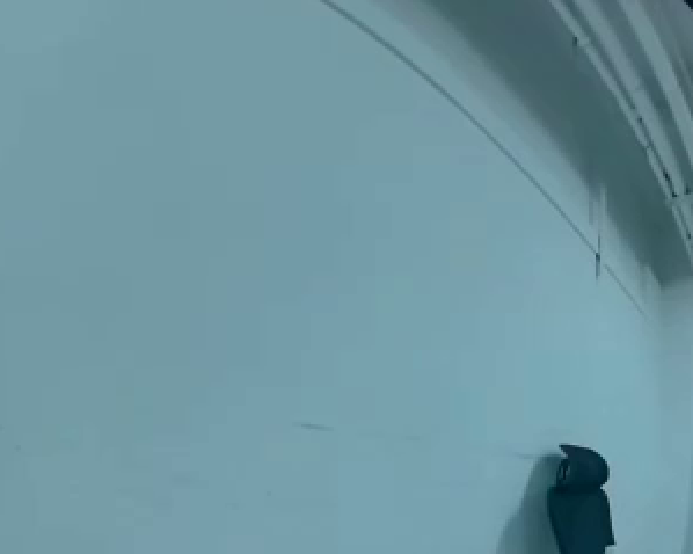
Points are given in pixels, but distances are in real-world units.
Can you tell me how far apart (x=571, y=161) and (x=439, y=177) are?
1.138 meters

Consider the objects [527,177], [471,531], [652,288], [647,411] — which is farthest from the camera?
[652,288]

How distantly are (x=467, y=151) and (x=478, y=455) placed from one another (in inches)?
39.42

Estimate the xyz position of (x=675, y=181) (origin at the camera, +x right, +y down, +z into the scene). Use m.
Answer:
(1.798, -0.723, 1.509)

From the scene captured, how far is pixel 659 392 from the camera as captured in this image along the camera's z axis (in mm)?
1737

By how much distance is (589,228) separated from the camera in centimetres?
159.0

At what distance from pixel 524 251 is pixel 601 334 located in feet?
2.322

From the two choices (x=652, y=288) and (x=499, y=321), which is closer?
(x=499, y=321)

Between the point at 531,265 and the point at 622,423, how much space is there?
111.0 centimetres

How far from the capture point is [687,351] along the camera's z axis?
1735mm

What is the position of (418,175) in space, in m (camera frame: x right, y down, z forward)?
(0.192, -0.299, 1.035)

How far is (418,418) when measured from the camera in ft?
2.658

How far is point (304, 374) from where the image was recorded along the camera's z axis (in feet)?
2.383

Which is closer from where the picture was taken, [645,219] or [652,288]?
[652,288]

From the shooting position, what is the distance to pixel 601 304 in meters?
1.472

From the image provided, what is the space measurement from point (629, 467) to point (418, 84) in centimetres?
211.0

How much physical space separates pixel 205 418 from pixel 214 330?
0.518 ft

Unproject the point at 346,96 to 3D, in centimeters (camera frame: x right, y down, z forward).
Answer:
(-2.2, -48.4, 98.2)

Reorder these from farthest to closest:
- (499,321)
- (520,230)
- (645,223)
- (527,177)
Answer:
(645,223)
(527,177)
(520,230)
(499,321)

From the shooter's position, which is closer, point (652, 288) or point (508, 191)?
point (508, 191)

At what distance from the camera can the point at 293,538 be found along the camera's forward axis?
596 mm

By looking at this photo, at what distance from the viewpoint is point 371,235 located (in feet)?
2.963

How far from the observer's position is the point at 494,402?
0.945m
